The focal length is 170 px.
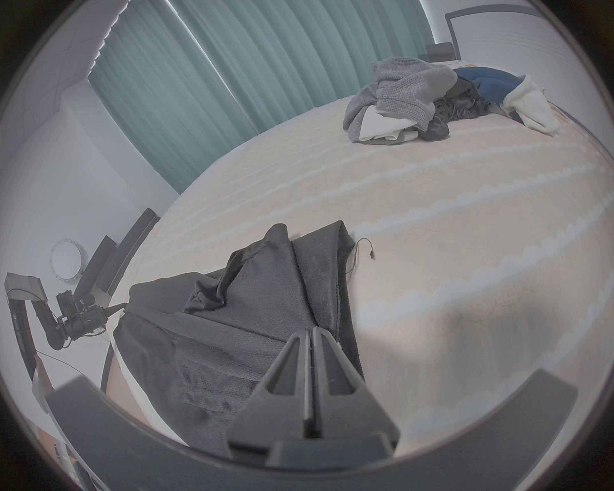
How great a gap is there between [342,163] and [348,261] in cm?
18.1

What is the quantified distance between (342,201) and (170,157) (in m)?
2.497

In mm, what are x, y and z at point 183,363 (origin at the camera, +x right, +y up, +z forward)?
(-123, -118, 119)

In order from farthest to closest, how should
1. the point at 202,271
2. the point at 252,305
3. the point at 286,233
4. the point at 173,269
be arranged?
1. the point at 173,269
2. the point at 202,271
3. the point at 286,233
4. the point at 252,305

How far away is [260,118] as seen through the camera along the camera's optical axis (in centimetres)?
122.5

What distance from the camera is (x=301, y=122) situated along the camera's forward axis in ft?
2.204

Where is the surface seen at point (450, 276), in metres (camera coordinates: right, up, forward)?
(0.104, -0.023, 0.096)

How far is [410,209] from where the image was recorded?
0.144 meters

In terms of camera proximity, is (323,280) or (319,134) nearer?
(323,280)

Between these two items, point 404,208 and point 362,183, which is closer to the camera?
point 404,208

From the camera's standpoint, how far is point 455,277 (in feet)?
0.306

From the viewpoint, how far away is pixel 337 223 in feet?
0.447

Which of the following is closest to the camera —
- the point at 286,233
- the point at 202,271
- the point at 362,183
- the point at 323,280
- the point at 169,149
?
the point at 323,280

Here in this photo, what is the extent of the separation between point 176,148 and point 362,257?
240.8 centimetres

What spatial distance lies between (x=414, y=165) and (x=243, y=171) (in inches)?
19.51

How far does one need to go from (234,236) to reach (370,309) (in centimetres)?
22.5

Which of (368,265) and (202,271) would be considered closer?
(368,265)

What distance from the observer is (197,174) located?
1.774m

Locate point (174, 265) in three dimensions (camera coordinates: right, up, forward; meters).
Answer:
(-0.305, -0.045, 0.316)

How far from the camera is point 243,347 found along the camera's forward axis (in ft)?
0.381

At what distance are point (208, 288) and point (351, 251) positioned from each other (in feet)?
0.504

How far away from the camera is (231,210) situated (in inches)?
12.82

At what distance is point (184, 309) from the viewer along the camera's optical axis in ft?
0.544
